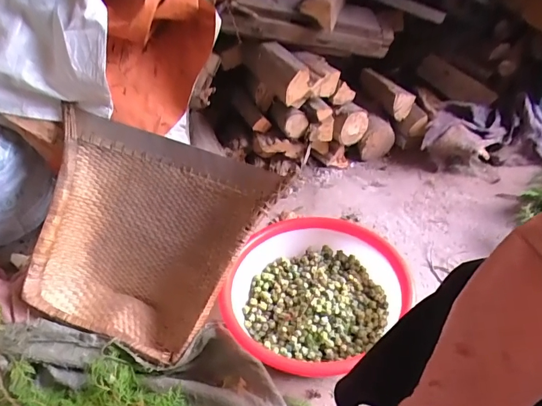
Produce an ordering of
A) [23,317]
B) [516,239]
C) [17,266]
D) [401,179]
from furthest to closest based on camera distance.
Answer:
1. [401,179]
2. [17,266]
3. [23,317]
4. [516,239]

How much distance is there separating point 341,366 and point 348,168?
678 mm

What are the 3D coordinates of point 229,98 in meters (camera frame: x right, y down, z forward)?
(-0.123, -0.308, 1.190)

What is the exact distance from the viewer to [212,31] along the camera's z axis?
87.4 cm

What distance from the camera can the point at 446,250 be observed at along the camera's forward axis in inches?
37.53

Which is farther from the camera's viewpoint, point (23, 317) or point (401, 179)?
point (401, 179)

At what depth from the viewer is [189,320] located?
0.91 metres

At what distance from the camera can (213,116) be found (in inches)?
50.00

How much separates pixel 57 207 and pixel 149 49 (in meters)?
0.39

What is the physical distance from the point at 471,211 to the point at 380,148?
0.32 metres

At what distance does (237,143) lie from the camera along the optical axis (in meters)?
1.15

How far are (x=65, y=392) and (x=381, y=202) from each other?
0.84 metres

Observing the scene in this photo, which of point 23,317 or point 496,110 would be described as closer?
point 23,317

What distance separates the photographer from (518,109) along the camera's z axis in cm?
115.3

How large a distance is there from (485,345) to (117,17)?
0.85m

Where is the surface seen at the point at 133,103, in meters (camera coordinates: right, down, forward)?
(-0.298, -0.215, 0.873)

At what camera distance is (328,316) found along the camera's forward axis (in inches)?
30.24

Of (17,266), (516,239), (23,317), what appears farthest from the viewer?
(17,266)

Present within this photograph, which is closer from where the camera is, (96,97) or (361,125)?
(96,97)

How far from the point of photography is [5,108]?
824 millimetres

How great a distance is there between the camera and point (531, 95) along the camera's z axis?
1.12 m

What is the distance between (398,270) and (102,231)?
2.076 ft

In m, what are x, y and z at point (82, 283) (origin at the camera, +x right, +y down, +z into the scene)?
(-0.412, 0.176, 0.885)
